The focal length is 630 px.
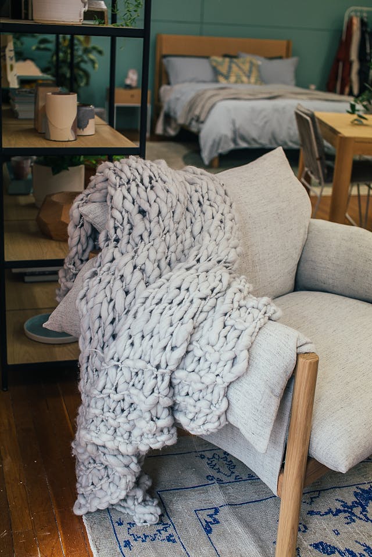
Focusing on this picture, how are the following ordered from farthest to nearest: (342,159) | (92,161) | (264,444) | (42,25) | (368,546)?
(342,159) > (92,161) > (42,25) > (368,546) > (264,444)

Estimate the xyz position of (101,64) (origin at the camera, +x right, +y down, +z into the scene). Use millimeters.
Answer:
(-941, -2383, 7039)

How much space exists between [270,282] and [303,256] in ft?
0.77

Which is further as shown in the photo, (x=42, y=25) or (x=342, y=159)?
(x=342, y=159)

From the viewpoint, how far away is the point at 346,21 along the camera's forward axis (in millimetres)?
7570

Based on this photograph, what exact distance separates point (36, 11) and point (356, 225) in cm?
300

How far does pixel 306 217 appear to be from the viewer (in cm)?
206

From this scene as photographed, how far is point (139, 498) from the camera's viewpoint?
162 centimetres

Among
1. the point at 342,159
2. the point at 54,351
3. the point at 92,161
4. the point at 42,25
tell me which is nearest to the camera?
the point at 42,25

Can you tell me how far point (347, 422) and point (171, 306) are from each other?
464 millimetres

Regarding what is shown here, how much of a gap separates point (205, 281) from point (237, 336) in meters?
0.17

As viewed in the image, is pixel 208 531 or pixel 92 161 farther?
pixel 92 161

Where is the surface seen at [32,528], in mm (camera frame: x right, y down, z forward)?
(-384, 627, 1581)

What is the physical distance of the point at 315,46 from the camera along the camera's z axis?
304 inches

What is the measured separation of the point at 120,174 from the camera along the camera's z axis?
1.58m

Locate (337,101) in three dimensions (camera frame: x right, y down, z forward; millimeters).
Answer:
(1531, -1795, 6395)

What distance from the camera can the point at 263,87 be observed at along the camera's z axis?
6.77 meters

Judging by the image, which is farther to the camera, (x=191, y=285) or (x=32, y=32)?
(x=32, y=32)

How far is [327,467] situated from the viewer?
1514 millimetres

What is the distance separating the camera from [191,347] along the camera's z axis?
138 centimetres

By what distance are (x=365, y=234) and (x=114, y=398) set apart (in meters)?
1.06

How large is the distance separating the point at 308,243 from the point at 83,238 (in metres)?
0.79

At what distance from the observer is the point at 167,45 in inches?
281
